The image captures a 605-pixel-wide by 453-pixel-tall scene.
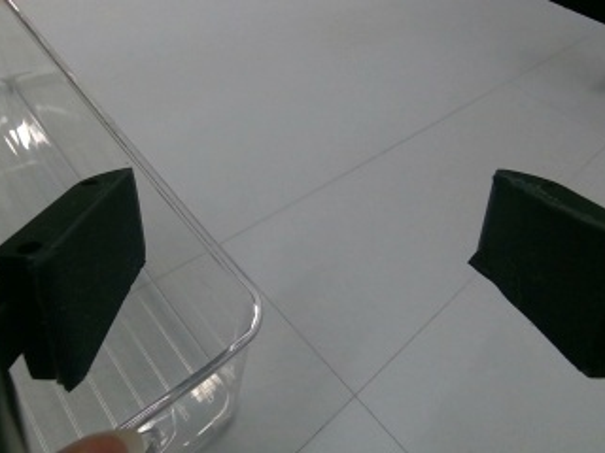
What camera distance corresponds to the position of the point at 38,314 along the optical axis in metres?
0.065

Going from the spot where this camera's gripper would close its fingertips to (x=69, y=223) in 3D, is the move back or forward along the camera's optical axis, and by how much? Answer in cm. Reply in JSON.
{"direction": "back", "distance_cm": 3.7}

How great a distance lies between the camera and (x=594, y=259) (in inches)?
2.86

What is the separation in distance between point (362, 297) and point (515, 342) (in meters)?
0.074

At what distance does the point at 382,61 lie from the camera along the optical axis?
0.350 meters

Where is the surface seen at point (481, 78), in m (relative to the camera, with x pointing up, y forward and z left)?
(0.129, 0.362, -0.155)

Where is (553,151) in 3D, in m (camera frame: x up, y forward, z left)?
(0.054, 0.305, -0.182)

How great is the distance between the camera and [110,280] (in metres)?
0.083

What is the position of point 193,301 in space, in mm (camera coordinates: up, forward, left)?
(-32, 176, 47)

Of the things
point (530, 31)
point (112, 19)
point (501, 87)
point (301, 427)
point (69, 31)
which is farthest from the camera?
point (530, 31)

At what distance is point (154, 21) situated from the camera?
32.8cm

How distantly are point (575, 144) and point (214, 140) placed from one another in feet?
0.883

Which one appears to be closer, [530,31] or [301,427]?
[301,427]

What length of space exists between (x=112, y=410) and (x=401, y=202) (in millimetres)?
177

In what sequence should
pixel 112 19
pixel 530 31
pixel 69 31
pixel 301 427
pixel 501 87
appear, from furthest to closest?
pixel 530 31 > pixel 501 87 > pixel 112 19 > pixel 69 31 > pixel 301 427

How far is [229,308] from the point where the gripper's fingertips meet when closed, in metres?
0.086

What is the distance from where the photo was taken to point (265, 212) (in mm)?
216

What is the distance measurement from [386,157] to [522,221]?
0.183 meters

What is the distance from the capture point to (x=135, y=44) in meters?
0.300

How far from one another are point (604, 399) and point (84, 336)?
211mm

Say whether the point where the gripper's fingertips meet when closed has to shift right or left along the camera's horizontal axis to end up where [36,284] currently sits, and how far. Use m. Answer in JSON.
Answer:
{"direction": "left", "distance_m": 0.042}

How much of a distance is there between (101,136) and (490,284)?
227 millimetres

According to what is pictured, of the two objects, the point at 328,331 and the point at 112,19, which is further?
the point at 112,19

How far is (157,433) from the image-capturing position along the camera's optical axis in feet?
0.457

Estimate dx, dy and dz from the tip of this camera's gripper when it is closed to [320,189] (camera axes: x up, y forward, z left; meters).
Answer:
(0.016, 0.127, -0.010)

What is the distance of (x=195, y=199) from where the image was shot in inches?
8.38

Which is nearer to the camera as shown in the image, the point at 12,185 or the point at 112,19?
the point at 12,185
